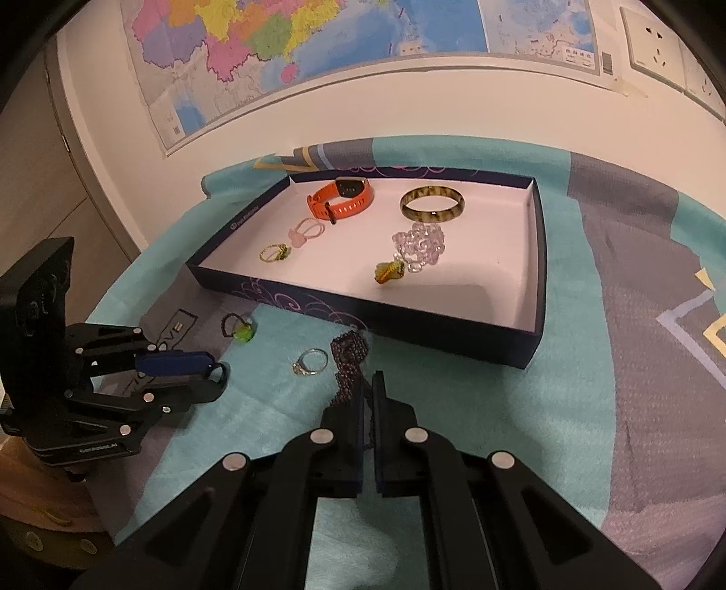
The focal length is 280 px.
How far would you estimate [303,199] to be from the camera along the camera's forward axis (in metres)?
0.323

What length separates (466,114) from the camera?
0.841 feet

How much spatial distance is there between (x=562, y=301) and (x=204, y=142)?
0.682 m

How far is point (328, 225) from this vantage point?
267 mm

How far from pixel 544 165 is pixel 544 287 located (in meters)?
0.226

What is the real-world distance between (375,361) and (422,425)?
4.6cm

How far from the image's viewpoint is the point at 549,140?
0.742 ft

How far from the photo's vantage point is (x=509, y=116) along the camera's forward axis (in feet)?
0.763

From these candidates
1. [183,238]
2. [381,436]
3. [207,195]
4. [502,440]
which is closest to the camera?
[381,436]

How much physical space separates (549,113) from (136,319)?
54.9 centimetres

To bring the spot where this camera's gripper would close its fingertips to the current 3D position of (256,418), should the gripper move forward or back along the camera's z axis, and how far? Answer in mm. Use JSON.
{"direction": "forward", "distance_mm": 19}

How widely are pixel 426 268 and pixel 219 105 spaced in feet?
1.698

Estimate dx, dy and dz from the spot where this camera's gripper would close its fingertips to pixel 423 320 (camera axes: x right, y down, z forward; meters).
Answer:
(0.028, -0.033, 0.008)

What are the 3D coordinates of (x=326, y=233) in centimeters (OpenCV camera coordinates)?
(-3.6, -7.7, 25.8)

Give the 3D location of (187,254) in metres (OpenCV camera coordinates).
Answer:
(-0.246, -0.082, 0.322)

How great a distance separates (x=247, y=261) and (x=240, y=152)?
0.349m

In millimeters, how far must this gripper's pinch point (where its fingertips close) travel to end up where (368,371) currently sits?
25

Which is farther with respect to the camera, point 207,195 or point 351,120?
point 207,195

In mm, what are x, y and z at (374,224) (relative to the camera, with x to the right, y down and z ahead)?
(9, -83, 249)

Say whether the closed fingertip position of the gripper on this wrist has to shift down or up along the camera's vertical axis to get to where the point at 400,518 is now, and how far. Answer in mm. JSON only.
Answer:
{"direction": "down", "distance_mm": 54}

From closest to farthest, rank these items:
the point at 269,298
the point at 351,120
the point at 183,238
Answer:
1. the point at 269,298
2. the point at 351,120
3. the point at 183,238

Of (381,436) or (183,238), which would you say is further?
(183,238)

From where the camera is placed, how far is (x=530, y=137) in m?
0.238

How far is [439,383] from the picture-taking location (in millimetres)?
139

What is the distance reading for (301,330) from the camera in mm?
186

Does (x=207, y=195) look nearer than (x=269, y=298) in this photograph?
No

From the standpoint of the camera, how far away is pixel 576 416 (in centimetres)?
10.4
